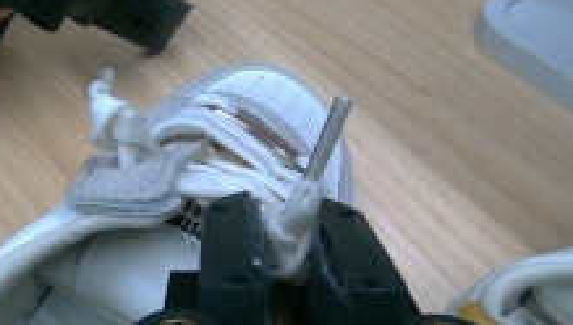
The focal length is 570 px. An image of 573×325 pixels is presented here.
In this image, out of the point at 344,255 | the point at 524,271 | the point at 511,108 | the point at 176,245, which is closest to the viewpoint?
the point at 344,255

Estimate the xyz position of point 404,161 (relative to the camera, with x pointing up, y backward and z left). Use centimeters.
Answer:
(0.0, -22.2, -4.4)

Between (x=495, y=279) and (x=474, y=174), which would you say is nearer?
(x=495, y=279)

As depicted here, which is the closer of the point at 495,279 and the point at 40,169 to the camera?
the point at 495,279

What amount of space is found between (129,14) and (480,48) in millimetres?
153

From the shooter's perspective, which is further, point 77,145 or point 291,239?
point 77,145

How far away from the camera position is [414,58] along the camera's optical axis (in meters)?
0.260

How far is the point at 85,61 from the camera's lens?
24.2 cm

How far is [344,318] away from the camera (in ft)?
0.250

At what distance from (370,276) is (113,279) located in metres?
0.056

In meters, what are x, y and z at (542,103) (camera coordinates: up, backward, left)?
(0.023, -0.248, -0.105)

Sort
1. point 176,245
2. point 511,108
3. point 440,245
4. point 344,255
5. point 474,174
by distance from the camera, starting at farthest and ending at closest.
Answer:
point 511,108 > point 474,174 > point 440,245 > point 176,245 > point 344,255

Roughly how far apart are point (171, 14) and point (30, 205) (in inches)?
3.68

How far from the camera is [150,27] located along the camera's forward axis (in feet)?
0.757

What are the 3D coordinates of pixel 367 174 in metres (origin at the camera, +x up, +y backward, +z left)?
(-0.005, -0.217, -0.030)

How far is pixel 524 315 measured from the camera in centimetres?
14.2

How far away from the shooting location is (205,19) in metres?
0.265

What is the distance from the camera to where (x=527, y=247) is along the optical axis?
20.2 cm

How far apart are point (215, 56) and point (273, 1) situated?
4.7 centimetres

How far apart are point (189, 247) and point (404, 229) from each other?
110 millimetres

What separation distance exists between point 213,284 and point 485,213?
15.7 cm

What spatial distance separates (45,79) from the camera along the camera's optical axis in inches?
9.19

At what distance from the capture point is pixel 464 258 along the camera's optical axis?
19.7 centimetres
